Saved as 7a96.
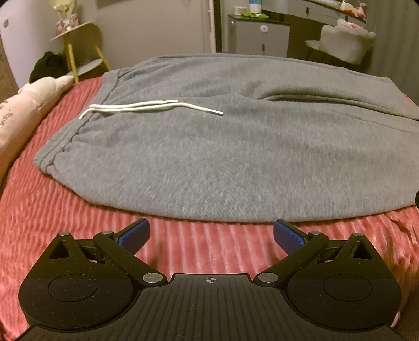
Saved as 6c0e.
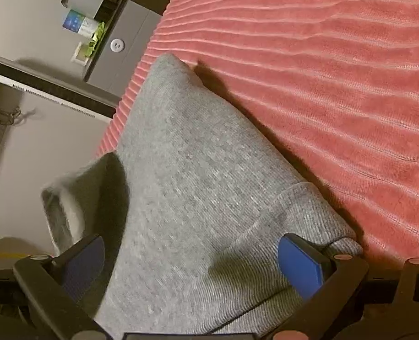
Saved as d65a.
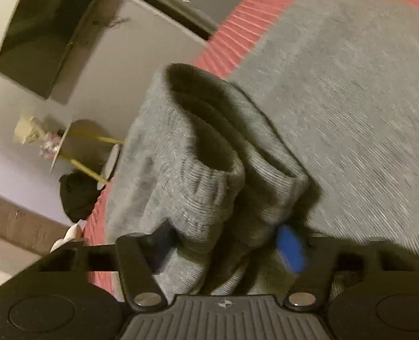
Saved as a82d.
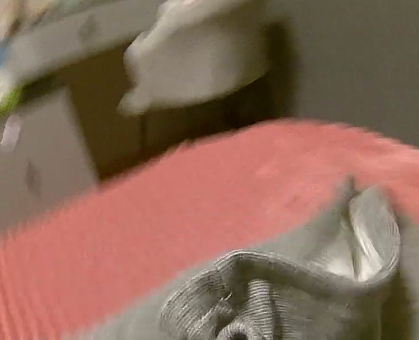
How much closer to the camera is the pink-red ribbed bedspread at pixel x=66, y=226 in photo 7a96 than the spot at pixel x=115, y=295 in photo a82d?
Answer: 0.13 m
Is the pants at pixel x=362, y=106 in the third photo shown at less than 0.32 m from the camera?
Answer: yes
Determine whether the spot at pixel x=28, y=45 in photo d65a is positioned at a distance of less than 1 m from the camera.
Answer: no
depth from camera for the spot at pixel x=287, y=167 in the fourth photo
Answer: ~0.42 m
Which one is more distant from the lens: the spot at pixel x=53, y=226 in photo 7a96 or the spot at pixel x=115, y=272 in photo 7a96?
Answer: the spot at pixel x=53, y=226 in photo 7a96
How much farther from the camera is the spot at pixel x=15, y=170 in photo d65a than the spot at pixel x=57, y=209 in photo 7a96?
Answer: 1.97 m
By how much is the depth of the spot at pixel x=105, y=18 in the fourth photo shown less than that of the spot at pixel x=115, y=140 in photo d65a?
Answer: 0.69 m
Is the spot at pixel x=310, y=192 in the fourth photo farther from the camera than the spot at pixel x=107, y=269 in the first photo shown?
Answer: yes
